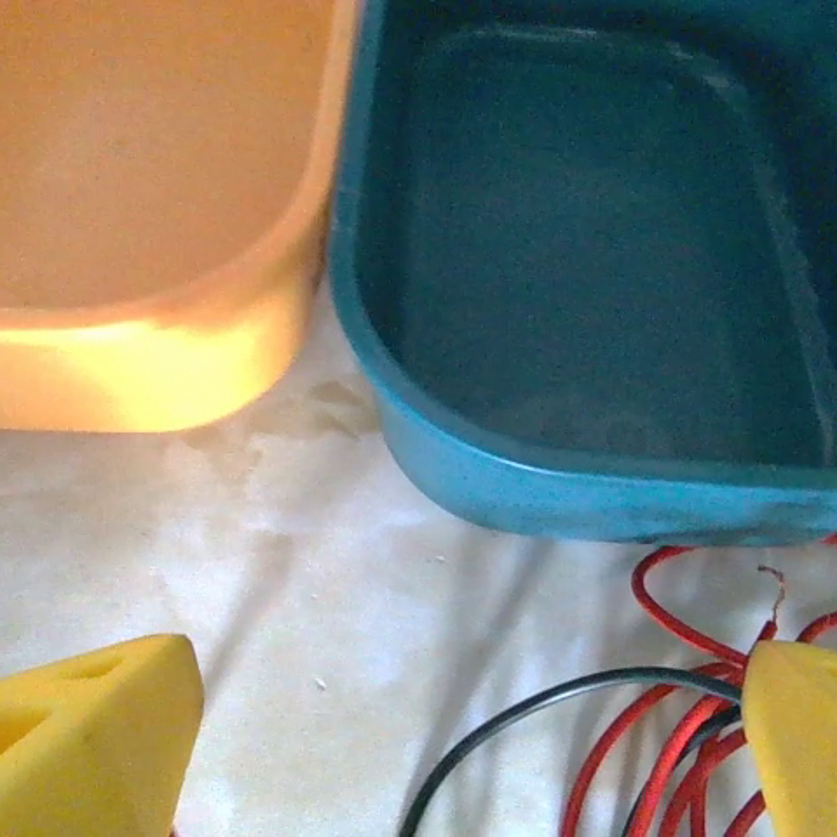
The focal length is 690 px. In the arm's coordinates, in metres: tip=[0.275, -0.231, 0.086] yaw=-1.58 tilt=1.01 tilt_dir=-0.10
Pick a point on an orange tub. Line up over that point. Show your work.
Orange tub: at (126, 156)
Going straight down, the gripper lands at: (421, 739)
Error right in the image ≈ -0.109 m
Error up in the image ≈ 0.176 m
Image right, in the arm's axes = (cos(yaw), sin(yaw)) = (cos(-1.58), sin(-1.58)) = (-0.009, -1.000)
Image up, in the arm's axes = (-sin(yaw), cos(yaw)) = (1.000, -0.009)
Move = error right × image right + error up × image up = -0.109 × (-0.009, -1.000) + 0.176 × (1.000, -0.009) = (0.177, 0.107) m
Goal = tip + move = (0.275, -0.231) + (0.177, 0.107) = (0.452, -0.124) m
Distance to move = √(0.177² + 0.107²) = 0.207 m
Lined up to begin with (within 0.02 m)? 0.207 ≥ 0.02, so no
